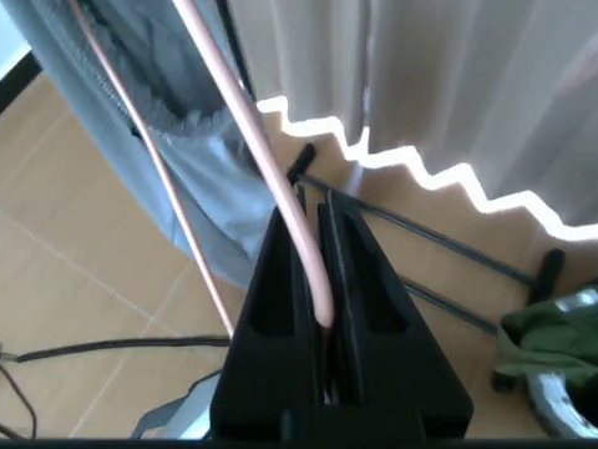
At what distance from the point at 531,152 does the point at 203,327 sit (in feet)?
3.02

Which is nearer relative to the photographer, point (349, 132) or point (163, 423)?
point (163, 423)

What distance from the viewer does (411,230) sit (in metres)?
1.08

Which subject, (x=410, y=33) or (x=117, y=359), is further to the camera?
(x=117, y=359)

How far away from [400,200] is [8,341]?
3.971 feet

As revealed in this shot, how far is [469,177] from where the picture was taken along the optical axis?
1.11 m

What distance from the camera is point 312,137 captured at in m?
1.24

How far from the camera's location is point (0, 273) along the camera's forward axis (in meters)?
1.24

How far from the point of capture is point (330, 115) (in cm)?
116.8

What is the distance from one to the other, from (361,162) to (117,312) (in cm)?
82.1

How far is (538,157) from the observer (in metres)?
0.97

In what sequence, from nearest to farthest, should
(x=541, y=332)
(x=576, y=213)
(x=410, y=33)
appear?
(x=541, y=332), (x=410, y=33), (x=576, y=213)

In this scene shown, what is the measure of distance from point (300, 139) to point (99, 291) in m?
0.75

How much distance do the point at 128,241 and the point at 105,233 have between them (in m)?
0.09

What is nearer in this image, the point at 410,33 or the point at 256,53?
the point at 410,33

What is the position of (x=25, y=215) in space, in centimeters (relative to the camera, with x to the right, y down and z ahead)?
(-89.6, -3.1, 129.7)

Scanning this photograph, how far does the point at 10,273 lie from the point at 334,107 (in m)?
1.11

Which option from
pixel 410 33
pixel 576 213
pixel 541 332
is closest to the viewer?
pixel 541 332

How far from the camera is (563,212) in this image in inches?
41.30

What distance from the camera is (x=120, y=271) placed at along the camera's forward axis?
118.7 cm

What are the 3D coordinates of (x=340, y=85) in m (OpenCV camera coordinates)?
(0.104, -0.348, 1.028)

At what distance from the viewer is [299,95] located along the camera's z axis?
1118 millimetres

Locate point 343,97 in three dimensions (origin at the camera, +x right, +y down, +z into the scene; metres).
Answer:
(0.114, -0.326, 1.059)
